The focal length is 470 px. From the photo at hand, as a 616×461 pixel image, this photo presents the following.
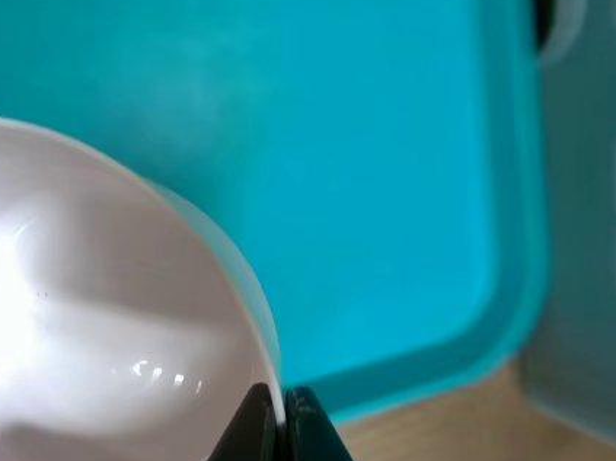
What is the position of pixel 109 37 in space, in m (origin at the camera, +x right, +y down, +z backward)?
(-0.069, -0.067, -0.161)

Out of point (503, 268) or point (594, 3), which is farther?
point (503, 268)

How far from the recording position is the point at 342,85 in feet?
0.628

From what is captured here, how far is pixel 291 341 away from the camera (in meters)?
0.192

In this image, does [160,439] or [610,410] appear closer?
[160,439]

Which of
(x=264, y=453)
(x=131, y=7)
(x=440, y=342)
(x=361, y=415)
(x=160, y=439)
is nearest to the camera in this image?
(x=264, y=453)

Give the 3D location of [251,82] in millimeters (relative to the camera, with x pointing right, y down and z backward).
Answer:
(-22, -56, -179)

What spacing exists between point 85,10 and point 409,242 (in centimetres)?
15.2

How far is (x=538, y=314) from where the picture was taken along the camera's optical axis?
219 millimetres

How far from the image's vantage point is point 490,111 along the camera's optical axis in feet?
0.700

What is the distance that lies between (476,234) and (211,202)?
0.121 metres

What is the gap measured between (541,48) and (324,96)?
0.308ft

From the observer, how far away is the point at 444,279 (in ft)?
0.705

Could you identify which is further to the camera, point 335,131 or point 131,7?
point 335,131

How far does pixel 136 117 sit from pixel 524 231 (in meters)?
0.168

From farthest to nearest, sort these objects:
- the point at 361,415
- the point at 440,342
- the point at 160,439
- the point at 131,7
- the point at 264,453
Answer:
the point at 440,342, the point at 361,415, the point at 131,7, the point at 160,439, the point at 264,453

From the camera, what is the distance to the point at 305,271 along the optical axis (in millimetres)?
192

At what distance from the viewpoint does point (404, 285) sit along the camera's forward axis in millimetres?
208

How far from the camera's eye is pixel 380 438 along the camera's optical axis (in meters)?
0.213

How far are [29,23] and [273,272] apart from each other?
121 mm

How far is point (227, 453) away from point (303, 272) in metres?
0.129

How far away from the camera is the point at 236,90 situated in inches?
6.97

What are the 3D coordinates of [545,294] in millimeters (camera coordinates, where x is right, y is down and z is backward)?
(106, 29, -216)
